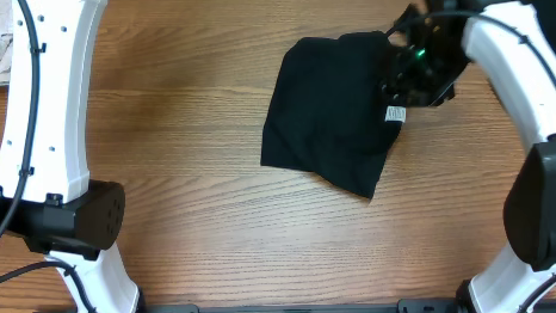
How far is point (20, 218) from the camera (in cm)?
48.2
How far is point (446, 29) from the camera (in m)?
0.627
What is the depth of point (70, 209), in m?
0.417
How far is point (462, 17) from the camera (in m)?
0.607
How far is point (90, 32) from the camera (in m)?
0.441
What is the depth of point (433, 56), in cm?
70.9
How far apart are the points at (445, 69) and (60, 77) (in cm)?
48.4
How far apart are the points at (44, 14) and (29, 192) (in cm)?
13.7
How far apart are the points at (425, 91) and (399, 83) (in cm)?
4.4
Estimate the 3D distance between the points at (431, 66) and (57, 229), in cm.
49.4
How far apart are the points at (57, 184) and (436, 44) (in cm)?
48.4
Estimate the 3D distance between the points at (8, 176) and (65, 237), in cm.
6.4
